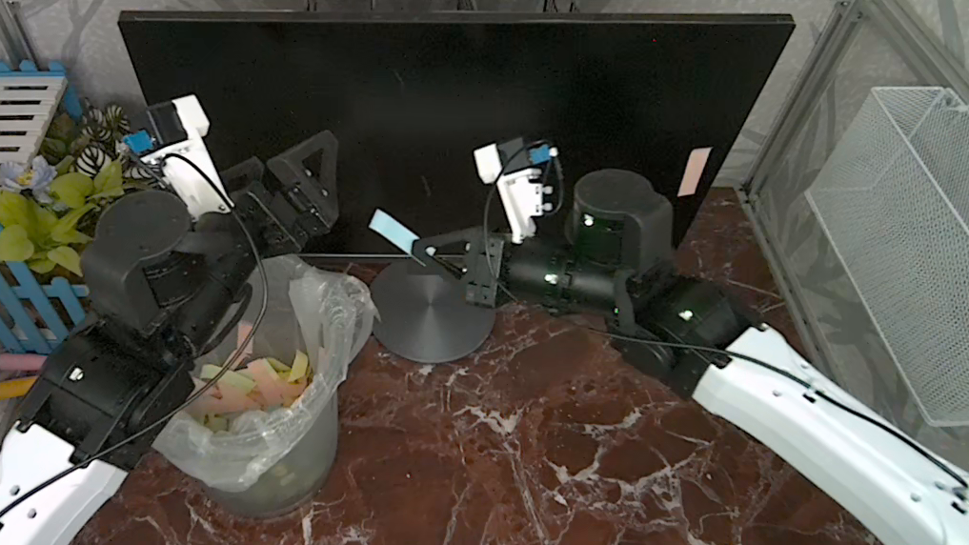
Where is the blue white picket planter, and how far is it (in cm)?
(12, 118), 95.7 cm
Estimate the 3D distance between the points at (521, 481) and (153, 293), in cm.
62.2
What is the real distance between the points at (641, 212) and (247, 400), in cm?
57.2
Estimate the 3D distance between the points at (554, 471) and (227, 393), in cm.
43.5
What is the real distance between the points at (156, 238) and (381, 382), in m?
0.617
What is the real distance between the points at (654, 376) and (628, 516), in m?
0.430
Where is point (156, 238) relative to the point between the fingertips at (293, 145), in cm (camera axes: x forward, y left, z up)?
-18.1, 5.8, -8.2
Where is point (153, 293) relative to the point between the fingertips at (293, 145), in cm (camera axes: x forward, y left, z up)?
-16.8, 6.4, -11.7
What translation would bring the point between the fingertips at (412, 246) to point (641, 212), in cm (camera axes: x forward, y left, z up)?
-15.1, -16.3, 2.5
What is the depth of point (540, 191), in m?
0.617
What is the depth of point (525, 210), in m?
0.617
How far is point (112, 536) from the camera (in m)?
0.859
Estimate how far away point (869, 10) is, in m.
0.957
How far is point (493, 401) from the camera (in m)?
0.975
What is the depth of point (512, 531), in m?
0.862
